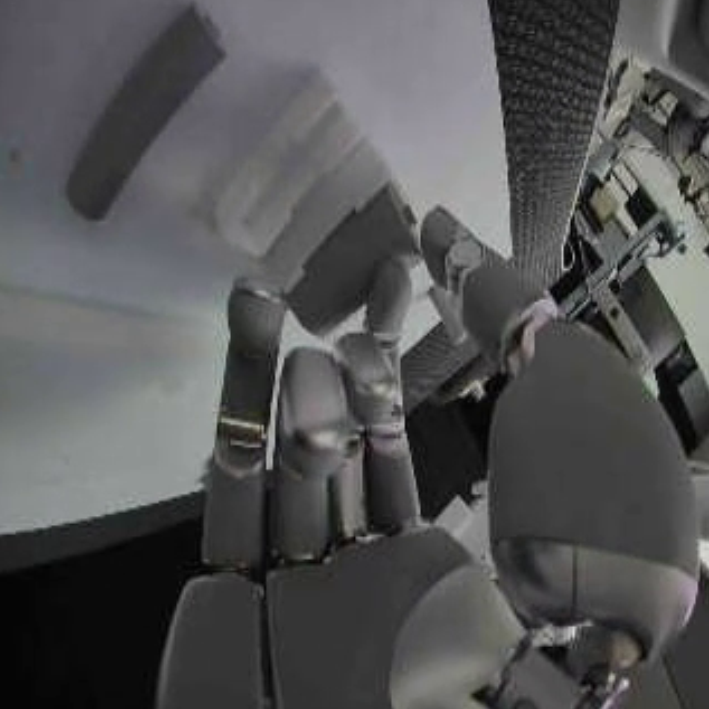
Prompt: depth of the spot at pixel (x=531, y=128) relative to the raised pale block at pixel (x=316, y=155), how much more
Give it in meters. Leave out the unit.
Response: 0.043

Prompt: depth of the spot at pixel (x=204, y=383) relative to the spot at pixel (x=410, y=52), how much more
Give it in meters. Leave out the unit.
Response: 0.089

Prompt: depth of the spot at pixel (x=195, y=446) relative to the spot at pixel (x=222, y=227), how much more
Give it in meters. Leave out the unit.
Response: 0.122

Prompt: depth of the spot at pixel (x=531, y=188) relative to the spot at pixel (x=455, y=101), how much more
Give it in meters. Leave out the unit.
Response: 0.097

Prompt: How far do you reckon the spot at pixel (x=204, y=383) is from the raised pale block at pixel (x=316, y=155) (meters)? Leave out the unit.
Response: 0.127

